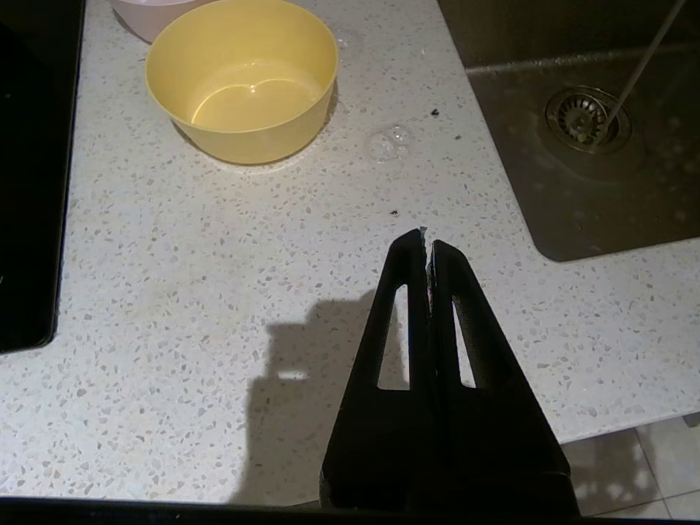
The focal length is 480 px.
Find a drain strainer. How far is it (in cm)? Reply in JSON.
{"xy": [577, 110], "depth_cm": 65.3}
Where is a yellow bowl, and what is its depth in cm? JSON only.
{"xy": [240, 63], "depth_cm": 36.5}
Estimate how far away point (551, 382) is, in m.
0.268
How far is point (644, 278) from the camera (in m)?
0.303
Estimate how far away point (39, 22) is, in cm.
37.2
